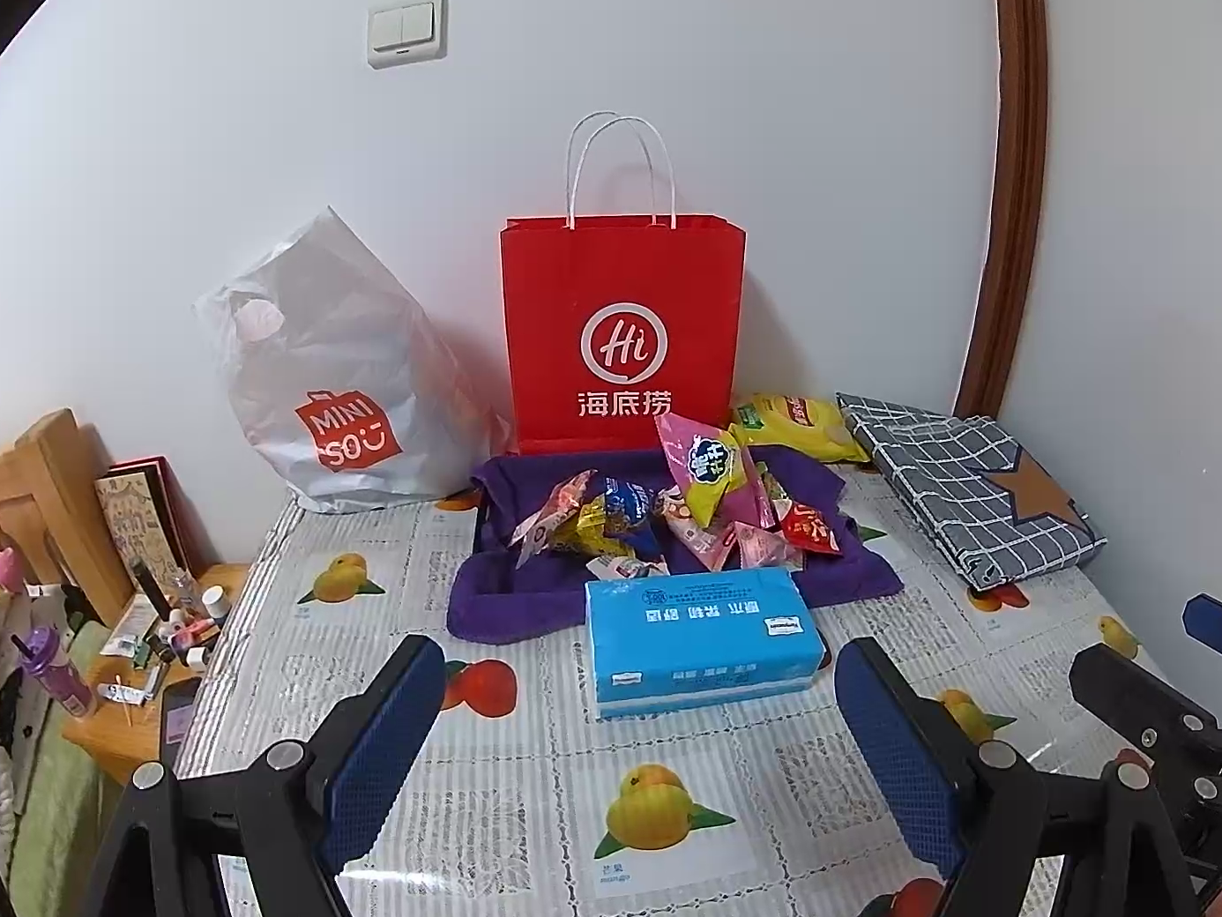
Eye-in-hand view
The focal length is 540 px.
Query: When adding a border on one side to centre the white plastic bag near [343, 382], which side gets the border, right or left?
Result: Left
Query: If this photo were flipped vertically, which side would the white plastic bag near [343, 382] be on, left or right?
Result: Left
